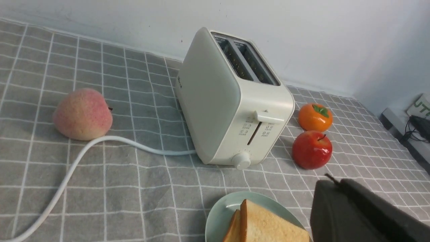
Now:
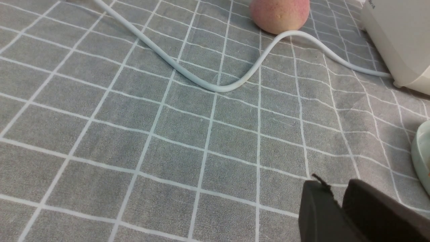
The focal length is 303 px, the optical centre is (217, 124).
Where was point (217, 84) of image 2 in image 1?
[12, 234]
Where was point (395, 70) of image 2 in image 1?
[198, 150]
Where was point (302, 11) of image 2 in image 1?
[102, 123]
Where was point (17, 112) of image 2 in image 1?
out of view
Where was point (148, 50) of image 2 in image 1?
out of view
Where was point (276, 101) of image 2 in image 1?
[80, 227]
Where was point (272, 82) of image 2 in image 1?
[78, 204]
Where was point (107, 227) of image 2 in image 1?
out of view
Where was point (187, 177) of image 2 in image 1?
out of view
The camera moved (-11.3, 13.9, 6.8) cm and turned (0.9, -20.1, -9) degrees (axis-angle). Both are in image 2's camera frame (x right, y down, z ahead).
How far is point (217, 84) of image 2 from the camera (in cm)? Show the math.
Same point in image 1: (12, 234)
Lens distortion: small
Corrected for the turn = (12, 234) rotated by (-0.9, 20.1, 9) degrees = (129, 201)
Disparity in y = 201 − 84 = 117 px
Pixels from centre = 201 − 124 = 77 px
Depth = (focal length × move down − pixels from centre × move ahead) / disparity = (303 × 13.9 − 77 × 6.8) / 117 = (4211.7 − 523.6) / 117 = 3688.1 / 117 = 31.5 cm
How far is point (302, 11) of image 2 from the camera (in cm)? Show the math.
Same point in image 1: (102, 123)
Lens distortion: small
Corrected for the turn = (102, 123) rotated by (-0.9, 20.1, 9) degrees = (214, 119)
Disparity in y = 119 − 11 = 108 px
Pixels from centre = 119 − 124 = -5 px
Depth = (focal length × move down − pixels from centre × move ahead) / disparity = (303 × 13.9 − (-5) × 6.8) / 108 = (4211.7 − (-34)) / 108 = 4245.7 / 108 = 39.3 cm
